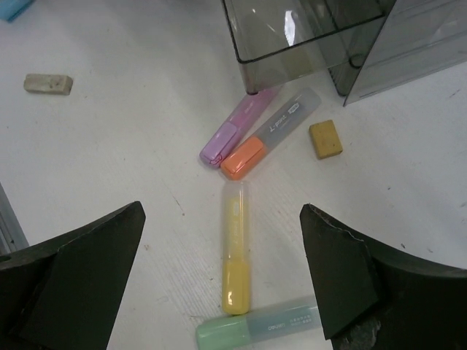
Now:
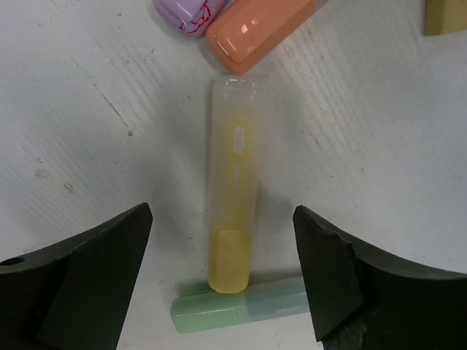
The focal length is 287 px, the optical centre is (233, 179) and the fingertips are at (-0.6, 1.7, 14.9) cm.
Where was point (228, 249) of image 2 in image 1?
[234, 273]
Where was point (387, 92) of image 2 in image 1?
[309, 185]
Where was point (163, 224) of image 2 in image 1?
[194, 270]
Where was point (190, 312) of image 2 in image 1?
[209, 332]
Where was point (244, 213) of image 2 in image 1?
[242, 251]
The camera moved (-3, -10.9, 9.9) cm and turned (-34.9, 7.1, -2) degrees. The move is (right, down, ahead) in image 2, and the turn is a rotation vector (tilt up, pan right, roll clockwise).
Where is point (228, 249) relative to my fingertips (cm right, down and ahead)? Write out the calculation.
Same point in image 1: (234, 273)
Lens distortion: small
With the camera's turn undone = (234, 273) rotated by (34.9, -7.1, 2) degrees = (197, 92)
Shift in y = 92 − 249 = -157 px
Pixels from centre = 92 − 179 = -87 px
Depth = (focal length × move down − pixels from centre × move ahead) ÷ shift = (287 × (-10.9) − (-87) × 9.9) ÷ (-157) = (-3128.3 − (-861.3)) ÷ (-157) = -2267 ÷ (-157) = 14.4 cm
Right of the camera = (x − centre x) × depth ÷ focal length = (228 − 233) × 14.4 ÷ 287 = -0.3 cm
Down from the camera = (y − centre y) × depth ÷ focal length = (249 − 179) × 14.4 ÷ 287 = 3.5 cm
Offset = (right, down, depth) − fingertips = (-0.3, 3.5, 14.4) − (-0.6, 1.7, 14.9) = (0.3, 1.8, -0.5) cm
Would closing now pinch that exact spot? yes
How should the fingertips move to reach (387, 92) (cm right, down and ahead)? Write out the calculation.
Same point in image 1: (309, 185)
Lens distortion: small
With the camera's turn undone = (309, 185) rotated by (34.9, -7.1, 2) degrees = (285, -7)
Shift in x = 285 − 387 = -102 px
Pixels from centre = 285 − 233 = 52 px
Depth = (focal length × move right − pixels from centre × move ahead) ÷ shift = (287 × (-3) − 52 × 9.9) ÷ (-102) = (-861 − 514.8) ÷ (-102) = -1375.8 ÷ (-102) = 13.5 cm
Right of the camera = (x − centre x) × depth ÷ focal length = (387 − 233) × 13.5 ÷ 287 = 7.2 cm
Down from the camera = (y − centre y) × depth ÷ focal length = (92 − 179) × 13.5 ÷ 287 = -4.1 cm
Offset = (right, down, depth) − fingertips = (7.2, -4.1, 13.5) − (-0.6, 1.7, 14.9) = (7.8, -5.8, -1.4) cm
Would closing now pinch that exact spot? no
